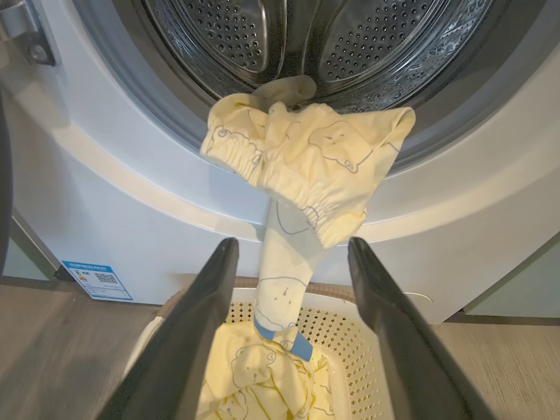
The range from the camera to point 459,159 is 25.2 cm.
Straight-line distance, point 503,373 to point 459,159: 46.6 cm.
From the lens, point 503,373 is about 47.6 cm away.
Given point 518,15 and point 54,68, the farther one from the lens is point 54,68.
